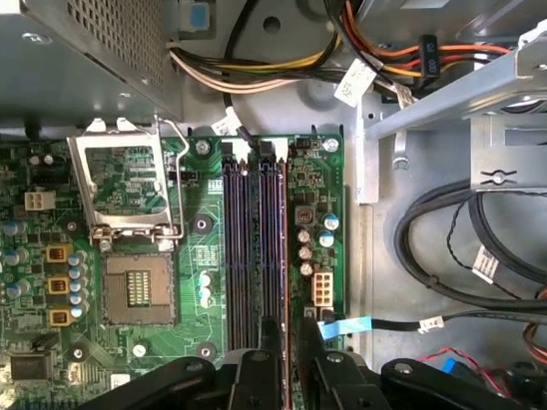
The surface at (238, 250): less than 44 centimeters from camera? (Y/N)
Y.
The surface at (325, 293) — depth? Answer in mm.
About 220 millimeters.
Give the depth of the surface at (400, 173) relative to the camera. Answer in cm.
About 23.9 centimeters.
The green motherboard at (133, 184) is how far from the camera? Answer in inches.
About 8.7 inches.
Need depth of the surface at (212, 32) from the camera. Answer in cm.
About 22.6 centimeters.
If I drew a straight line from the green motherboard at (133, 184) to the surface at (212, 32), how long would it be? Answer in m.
About 0.098 meters.
